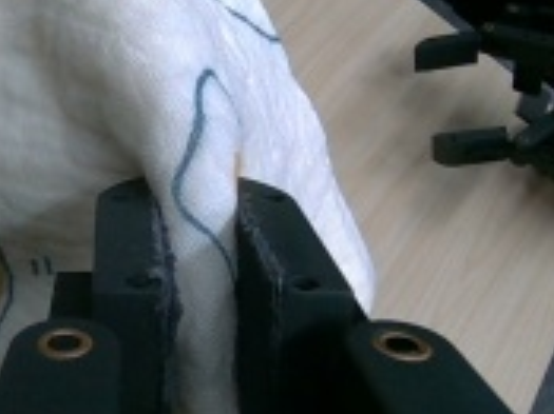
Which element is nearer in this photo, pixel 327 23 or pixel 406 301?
pixel 406 301

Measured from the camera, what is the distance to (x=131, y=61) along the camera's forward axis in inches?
3.54

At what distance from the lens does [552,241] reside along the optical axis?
0.500 m

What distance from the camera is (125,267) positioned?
0.263ft

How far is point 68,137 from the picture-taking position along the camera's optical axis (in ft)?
0.339

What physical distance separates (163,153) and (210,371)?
0.097 feet

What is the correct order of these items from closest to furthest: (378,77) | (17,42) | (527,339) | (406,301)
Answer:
(17,42) < (406,301) < (527,339) < (378,77)

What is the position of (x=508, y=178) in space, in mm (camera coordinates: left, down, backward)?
(-153, -20, -514)

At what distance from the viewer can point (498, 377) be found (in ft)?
1.382

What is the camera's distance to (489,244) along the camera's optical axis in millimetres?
472

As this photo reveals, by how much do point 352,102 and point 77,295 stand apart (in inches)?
16.33

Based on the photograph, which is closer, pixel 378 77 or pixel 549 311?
pixel 549 311

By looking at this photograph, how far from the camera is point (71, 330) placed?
0.069m

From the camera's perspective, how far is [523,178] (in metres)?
0.521

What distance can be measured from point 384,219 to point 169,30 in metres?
0.360

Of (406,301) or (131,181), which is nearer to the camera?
(131,181)

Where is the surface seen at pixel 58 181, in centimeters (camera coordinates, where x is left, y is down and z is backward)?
(3.6, -0.4, -10.8)

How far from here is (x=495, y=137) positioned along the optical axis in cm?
42.9

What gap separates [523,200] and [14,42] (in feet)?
1.498

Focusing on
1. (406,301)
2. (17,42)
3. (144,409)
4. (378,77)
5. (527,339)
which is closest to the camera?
(144,409)

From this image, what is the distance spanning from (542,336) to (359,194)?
13.7 centimetres

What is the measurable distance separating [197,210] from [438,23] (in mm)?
521

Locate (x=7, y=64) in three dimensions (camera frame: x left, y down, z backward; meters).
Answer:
(0.041, -0.022, -0.100)
